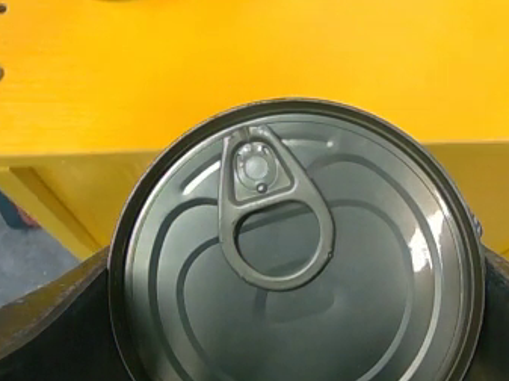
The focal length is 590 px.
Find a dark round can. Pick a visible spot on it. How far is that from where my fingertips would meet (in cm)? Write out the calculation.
Where the fingertips would meet: at (296, 253), depth ≈ 14.9 cm
Dark round can: at (298, 263), depth ≈ 11.6 cm
Forward = object depth - fingertip depth = 11.6 - 14.9 = -3.3 cm
Right of the fingertips ≈ 0.1 cm
Down from the fingertips ≈ -0.2 cm
Total distance = sqrt(forward^2 + right^2 + down^2) = sqrt((-3.3)^2 + 0.1^2 + (-0.2)^2) = 3.3 cm
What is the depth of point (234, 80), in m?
0.247
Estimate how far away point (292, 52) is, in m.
0.254
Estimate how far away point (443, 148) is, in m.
0.253
